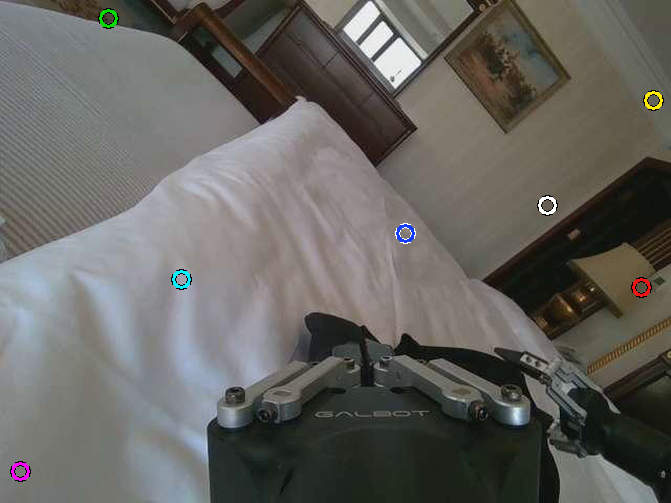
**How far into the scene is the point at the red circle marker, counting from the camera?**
~8.3 feet.

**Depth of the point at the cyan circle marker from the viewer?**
~1.0 feet.

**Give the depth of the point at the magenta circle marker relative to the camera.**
~0.5 feet.

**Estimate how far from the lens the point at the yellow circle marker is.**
~10.5 feet.

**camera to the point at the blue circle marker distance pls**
~3.5 feet.

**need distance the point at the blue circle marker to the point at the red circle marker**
~7.4 feet.

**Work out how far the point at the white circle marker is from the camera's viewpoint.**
~11.7 feet.

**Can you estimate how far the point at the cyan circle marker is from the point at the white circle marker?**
~12.6 feet.

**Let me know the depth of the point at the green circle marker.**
~7.6 feet.

